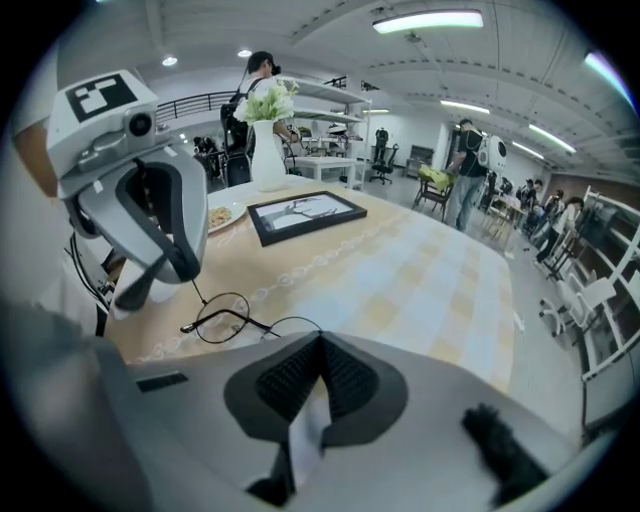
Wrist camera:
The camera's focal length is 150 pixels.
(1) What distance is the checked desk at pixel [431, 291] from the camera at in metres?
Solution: 0.145m
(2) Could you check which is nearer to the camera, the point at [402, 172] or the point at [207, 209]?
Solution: the point at [207, 209]
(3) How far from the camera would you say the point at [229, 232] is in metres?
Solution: 0.250m
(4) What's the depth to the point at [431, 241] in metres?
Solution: 0.219m
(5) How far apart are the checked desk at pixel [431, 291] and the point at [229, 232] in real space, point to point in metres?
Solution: 0.318m
